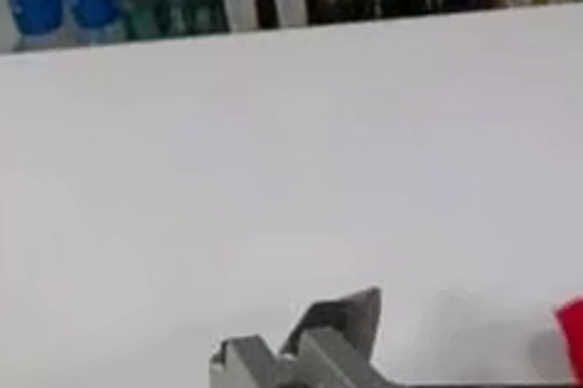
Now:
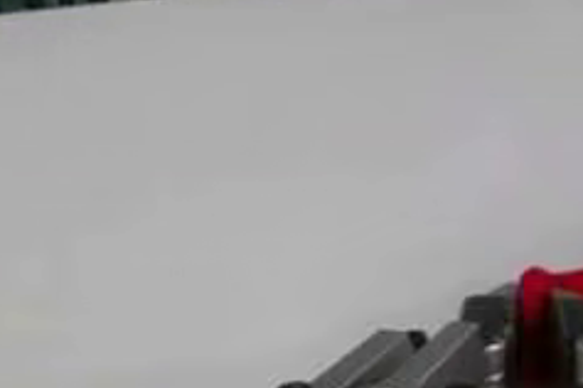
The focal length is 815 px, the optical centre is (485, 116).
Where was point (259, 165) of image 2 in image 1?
[334, 189]
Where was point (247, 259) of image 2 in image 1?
[316, 270]
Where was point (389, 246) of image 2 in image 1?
[437, 267]
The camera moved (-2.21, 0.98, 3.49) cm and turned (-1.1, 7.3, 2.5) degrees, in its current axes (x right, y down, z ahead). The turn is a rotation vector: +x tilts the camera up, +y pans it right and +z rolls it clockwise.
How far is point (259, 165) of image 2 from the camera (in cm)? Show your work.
Same point in image 1: (334, 189)
Lens distortion: small
Corrected for the turn = (334, 189) rotated by (1.1, -7.3, -2.5) degrees = (227, 184)
Shift in x = 227 - 259 = -32 px
Pixels from centre = 227 - 485 = -258 px
Depth = (focal length * move right - pixels from centre * move ahead) / shift = (815 * (-2.21) - (-258) * 3.49) / (-32) = (-1801.15 - (-900.42)) / (-32) = -900.73 / (-32) = 28.1 cm
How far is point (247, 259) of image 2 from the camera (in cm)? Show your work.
Same point in image 1: (316, 270)
Lens distortion: small
Corrected for the turn = (316, 270) rotated by (1.1, -7.3, -2.5) degrees = (212, 269)
Shift in x = 212 - 247 = -35 px
Pixels from centre = 212 - 485 = -273 px
Depth = (focal length * move right - pixels from centre * move ahead) / shift = (815 * (-2.21) - (-273) * 3.49) / (-35) = (-1801.15 - (-952.77)) / (-35) = -848.38 / (-35) = 24.2 cm
